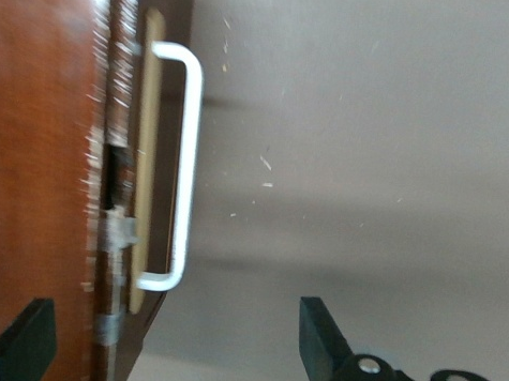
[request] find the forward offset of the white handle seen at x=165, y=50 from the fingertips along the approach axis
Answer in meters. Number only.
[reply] 0.107
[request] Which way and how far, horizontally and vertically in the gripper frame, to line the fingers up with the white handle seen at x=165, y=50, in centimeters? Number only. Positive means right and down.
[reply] [-1.4, -11.8]
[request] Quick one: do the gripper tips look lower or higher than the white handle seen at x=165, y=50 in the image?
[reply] lower
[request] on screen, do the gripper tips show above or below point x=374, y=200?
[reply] below
